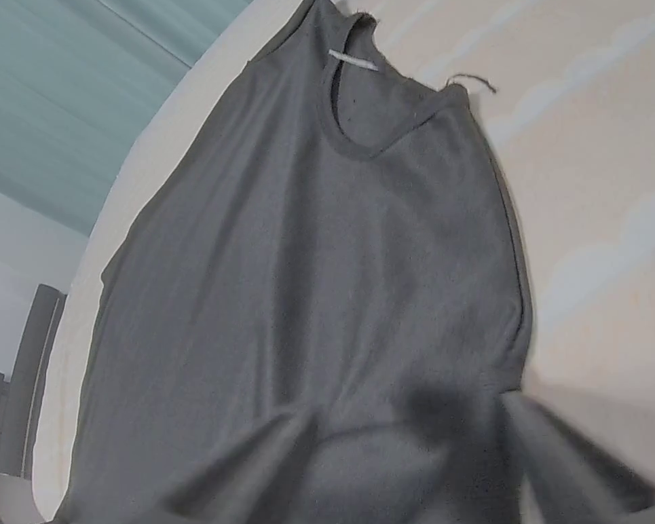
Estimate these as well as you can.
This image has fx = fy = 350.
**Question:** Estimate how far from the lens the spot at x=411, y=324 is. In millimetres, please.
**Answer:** 131 millimetres

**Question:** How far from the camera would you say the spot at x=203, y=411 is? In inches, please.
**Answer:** 9.0 inches

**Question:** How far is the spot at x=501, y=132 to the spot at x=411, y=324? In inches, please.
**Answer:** 3.6 inches

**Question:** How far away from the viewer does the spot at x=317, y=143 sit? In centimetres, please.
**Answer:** 23.9 centimetres

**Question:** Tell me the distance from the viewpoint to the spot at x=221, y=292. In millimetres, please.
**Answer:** 263 millimetres

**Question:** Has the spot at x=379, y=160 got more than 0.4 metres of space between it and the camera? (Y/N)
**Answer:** N

